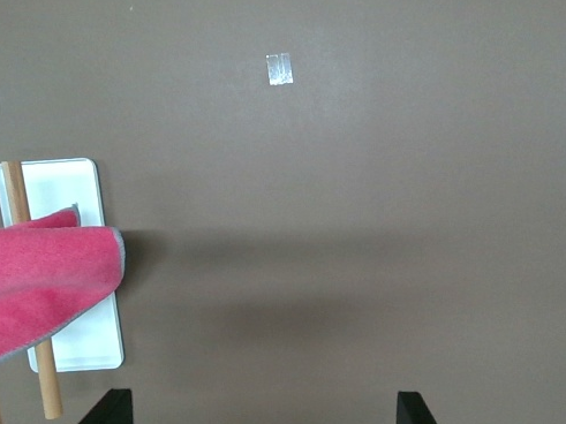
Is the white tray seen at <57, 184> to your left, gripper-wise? Yes
